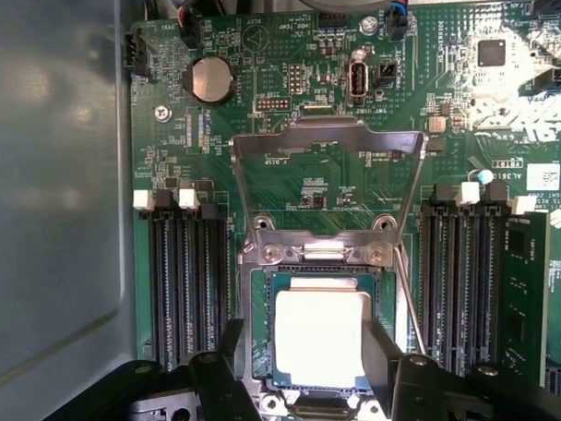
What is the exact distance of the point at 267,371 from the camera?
16.9 centimetres

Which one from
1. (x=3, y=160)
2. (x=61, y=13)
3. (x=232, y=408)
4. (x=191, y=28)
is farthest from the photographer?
(x=191, y=28)

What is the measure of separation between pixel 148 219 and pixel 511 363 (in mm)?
167

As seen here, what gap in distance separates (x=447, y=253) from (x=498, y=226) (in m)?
0.024

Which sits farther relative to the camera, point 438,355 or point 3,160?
point 438,355

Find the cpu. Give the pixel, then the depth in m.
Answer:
(319,340), 0.162 m

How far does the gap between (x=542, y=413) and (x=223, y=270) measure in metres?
0.125

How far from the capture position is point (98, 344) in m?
0.152

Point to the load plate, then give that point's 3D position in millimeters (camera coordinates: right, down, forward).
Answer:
(328, 133), at (15, -23, 110)

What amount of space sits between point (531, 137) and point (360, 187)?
0.250 ft

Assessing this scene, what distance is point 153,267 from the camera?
172 mm

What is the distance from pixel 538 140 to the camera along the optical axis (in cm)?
15.8

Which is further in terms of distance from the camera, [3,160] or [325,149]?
[325,149]

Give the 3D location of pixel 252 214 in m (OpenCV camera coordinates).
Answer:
(-0.013, 0.002, 0.171)

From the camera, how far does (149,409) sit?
85 millimetres

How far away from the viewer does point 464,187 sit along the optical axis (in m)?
0.143

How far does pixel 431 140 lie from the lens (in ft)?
0.530

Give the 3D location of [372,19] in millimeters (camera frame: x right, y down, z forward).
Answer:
(40, -84, 161)

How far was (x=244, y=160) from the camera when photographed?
0.559ft
